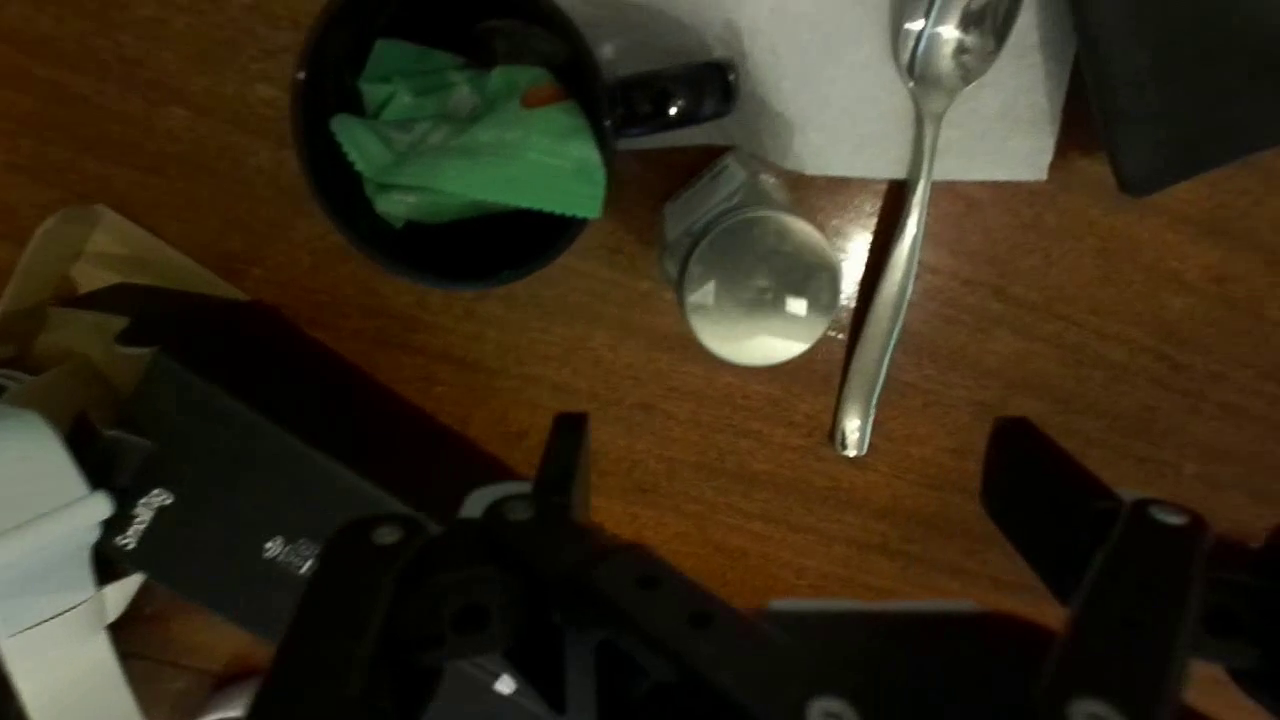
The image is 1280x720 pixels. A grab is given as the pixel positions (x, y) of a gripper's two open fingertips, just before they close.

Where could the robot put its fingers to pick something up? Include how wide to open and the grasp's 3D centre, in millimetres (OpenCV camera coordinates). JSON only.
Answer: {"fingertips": [[650, 315], [843, 208]], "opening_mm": 65, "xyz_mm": [30, -30, 220]}

